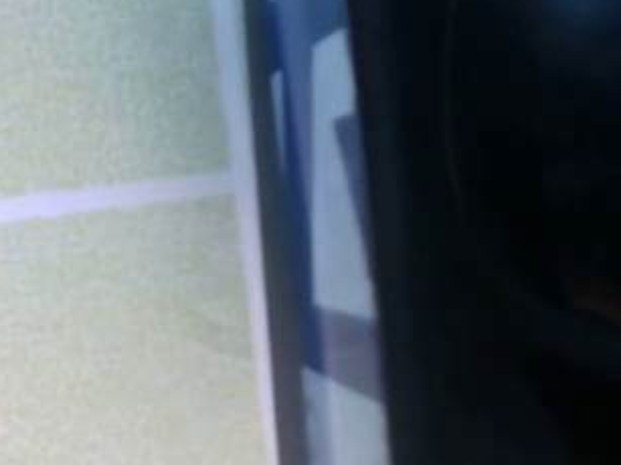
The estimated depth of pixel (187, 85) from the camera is 0.13 m.
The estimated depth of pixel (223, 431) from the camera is 0.13 m.
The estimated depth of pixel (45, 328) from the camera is 0.13 m.
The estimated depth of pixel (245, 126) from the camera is 0.13 m.
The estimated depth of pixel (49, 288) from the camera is 0.13 m.
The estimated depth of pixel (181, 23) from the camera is 0.13 m.
